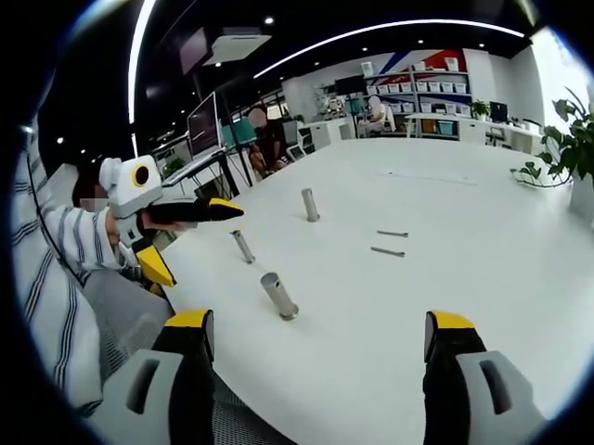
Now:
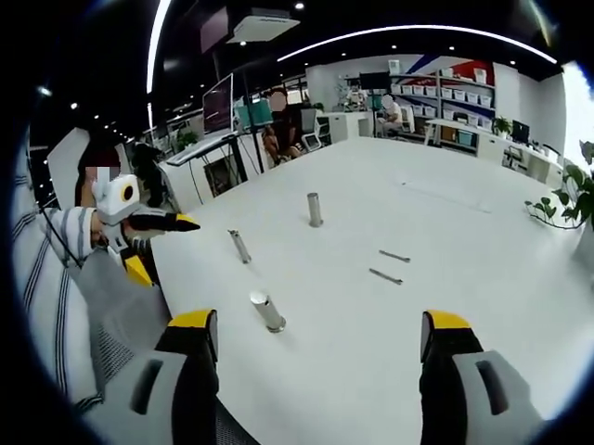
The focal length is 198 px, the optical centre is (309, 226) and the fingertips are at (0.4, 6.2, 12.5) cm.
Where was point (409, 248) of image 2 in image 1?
[405, 226]
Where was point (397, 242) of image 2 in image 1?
[393, 222]
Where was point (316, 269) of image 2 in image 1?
[319, 256]
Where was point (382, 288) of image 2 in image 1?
[385, 263]
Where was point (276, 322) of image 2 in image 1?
[288, 309]
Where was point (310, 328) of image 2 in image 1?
[322, 310]
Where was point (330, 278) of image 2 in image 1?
[335, 262]
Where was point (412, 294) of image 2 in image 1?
[415, 265]
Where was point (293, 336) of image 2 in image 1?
[305, 321]
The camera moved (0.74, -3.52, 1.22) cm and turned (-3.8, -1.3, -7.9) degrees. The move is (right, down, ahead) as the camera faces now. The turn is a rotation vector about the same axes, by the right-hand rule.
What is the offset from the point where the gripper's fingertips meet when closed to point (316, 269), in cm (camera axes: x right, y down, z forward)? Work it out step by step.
Same point in image 1: (319, 256)
Lens distortion: small
Without the rotation = (319, 256) rotated by (3.8, 1.3, 7.9) degrees = (320, 244)
Disparity in y = 244 − 269 = -25 px
Pixels from centre = 244 − 226 = 18 px
Depth = (focal length × move down − pixels from centre × move ahead) / disparity = (198 × (-3.52) − 18 × 1.22) / (-25) = (-696.96 − 21.96) / (-25) = -718.92 / (-25) = 28.8 cm
Right of the camera = (x − centre x) × depth / focal length = (316 − 309) × 28.8 / 198 = 1.0 cm
Down from the camera = (y − centre y) × depth / focal length = (269 − 226) × 28.8 / 198 = 6.3 cm
From the fingertips = (right, down, depth) − fingertips = (1.0, 6.3, 28.8) − (0.4, 6.2, 12.5) = (0.6, 0.1, 16.3) cm
Would the fingertips close on that exact spot? no
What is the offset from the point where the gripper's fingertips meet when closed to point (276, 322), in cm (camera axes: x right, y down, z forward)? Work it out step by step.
Same point in image 1: (288, 309)
Lens distortion: too large to triangulate
Depth by eye ≈ 20.5 cm
Right of the camera ≈ -3.9 cm
Down from the camera ≈ 10.9 cm
From the fingertips = (right, down, depth) − fingertips = (-3.9, 10.9, 20.5) − (0.4, 6.2, 12.5) = (-4.3, 4.7, 8.0) cm
Would the fingertips close on that exact spot? no
